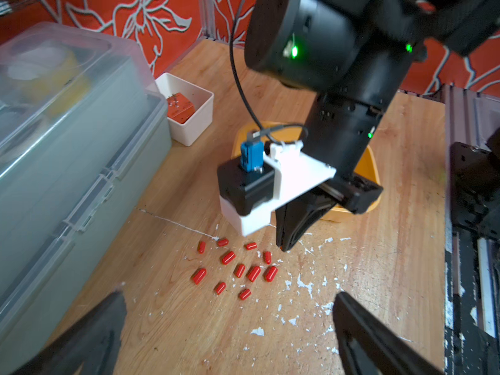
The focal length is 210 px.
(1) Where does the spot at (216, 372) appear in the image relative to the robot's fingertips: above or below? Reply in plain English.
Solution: The spot at (216, 372) appears below the robot's fingertips in the image.
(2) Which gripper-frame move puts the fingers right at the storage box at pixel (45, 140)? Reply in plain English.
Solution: 19.6 centimetres left, 2.2 centimetres up and 16.1 centimetres forward.
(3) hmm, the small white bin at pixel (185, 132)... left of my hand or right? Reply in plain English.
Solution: Left, judging by the image.
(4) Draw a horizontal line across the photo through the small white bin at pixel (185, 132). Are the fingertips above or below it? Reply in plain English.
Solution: In the photo, the fingertips are below the small white bin at pixel (185, 132).
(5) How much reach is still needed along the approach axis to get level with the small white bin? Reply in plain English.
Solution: Looks like 36.1 centimetres.
